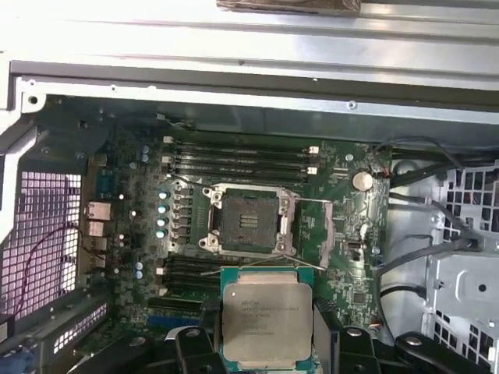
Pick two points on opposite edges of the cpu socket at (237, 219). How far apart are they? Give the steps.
Real span ≈ 8.7 cm
Endpoints: (208, 217), (291, 224)
Span in pixels = √((291 - 208)² + (224 - 217)²) = 83 px
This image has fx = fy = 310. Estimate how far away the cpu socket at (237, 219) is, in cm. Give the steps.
Depth = focal length × real span / span in pixels = 310 × 8.7 / 83 = 32.5 cm
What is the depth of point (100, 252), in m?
0.322
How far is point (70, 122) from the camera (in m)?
0.231
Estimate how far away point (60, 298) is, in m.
0.277
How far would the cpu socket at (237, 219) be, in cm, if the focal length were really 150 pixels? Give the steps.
Depth = focal length × real span / span in pixels = 150 × 8.7 / 83 = 15.7 cm
